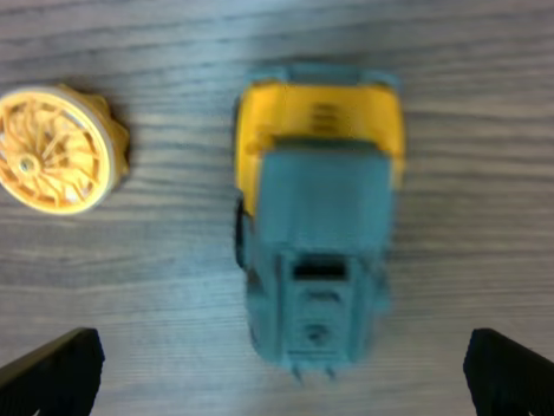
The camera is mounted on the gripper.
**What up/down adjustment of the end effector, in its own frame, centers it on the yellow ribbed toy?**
3.6 centimeters up

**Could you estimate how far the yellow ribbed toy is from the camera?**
14.8 centimeters

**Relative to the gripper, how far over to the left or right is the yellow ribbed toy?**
8.8 centimeters left

